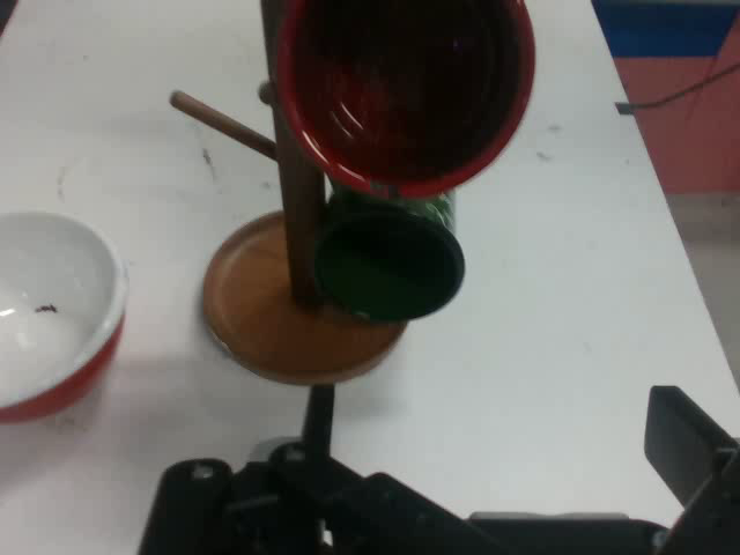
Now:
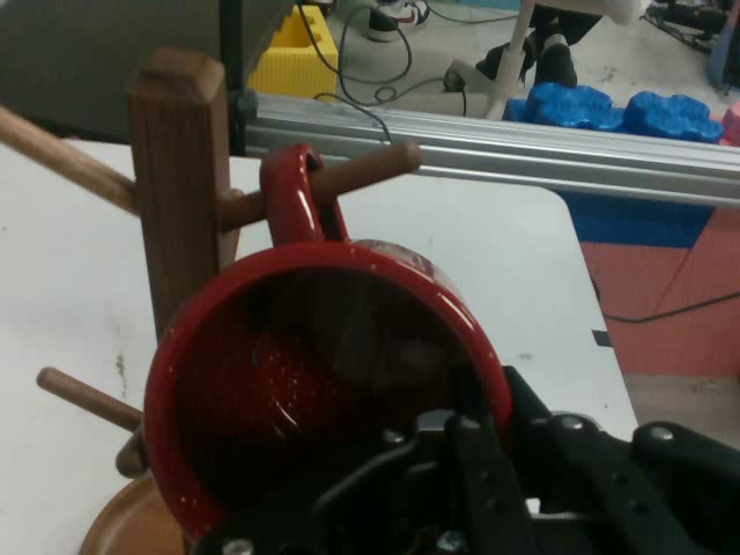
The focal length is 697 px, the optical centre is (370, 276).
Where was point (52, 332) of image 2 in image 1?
[144, 136]
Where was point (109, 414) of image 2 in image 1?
[227, 128]
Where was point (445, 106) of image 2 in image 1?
out of view
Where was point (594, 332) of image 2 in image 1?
[617, 104]
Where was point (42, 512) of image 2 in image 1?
[166, 263]
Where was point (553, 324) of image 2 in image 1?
[579, 102]
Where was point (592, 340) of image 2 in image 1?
[614, 110]
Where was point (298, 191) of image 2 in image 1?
out of view
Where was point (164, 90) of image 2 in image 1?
out of view
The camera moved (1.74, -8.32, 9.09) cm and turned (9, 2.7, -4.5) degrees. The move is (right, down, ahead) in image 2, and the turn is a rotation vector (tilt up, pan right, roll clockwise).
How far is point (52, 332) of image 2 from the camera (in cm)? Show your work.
Match in image 1: (144, 136)
Lens distortion: small
Corrected for the turn = (144, 136) rotated by (-9, -2.7, 4.5) degrees = (120, 228)
Parallax in y = 228 - 332 = -104 px
Pixels from centre = 228 - 276 = -48 px
Depth = (focal length × move down - pixels from centre × move ahead) / parallax = (697 × (-8.32) - (-48) × 9.09) / (-104) = (-5799.04 - (-436.32)) / (-104) = -5362.72 / (-104) = 51.6 cm
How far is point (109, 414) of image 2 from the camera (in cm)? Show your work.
Match in image 1: (227, 128)
Lens distortion: small
Corrected for the turn = (227, 128) rotated by (-9, -2.7, 4.5) degrees = (204, 227)
Parallax in y = 227 - 414 = -187 px
Pixels from centre = 227 - 276 = -49 px
Depth = (focal length × move down - pixels from centre × move ahead) / parallax = (697 × (-8.32) - (-49) × 9.09) / (-187) = (-5799.04 - (-445.41)) / (-187) = -5353.63 / (-187) = 28.6 cm
